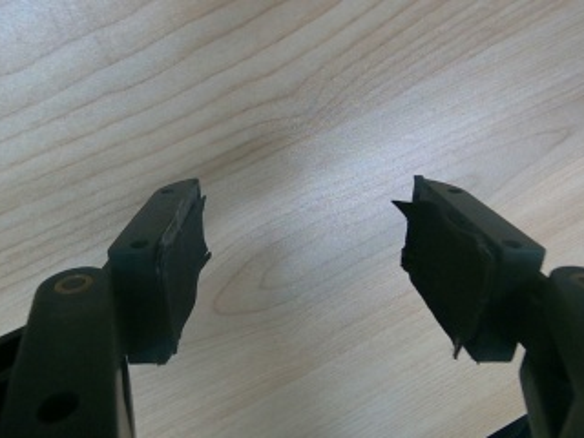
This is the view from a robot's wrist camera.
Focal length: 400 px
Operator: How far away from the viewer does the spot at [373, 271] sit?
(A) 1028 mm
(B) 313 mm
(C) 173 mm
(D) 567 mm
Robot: C
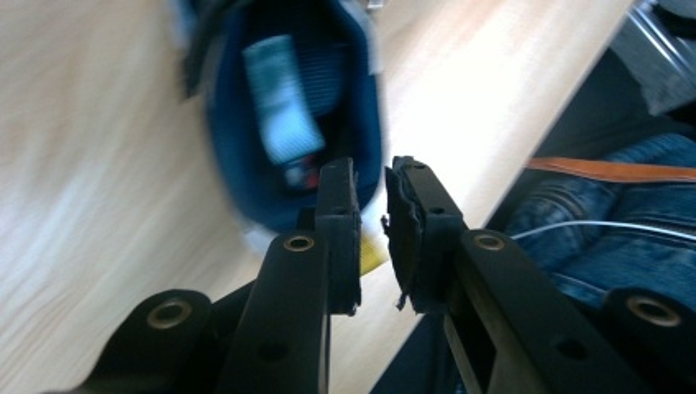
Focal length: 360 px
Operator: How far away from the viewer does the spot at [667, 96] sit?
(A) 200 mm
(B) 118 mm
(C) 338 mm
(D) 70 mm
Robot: C
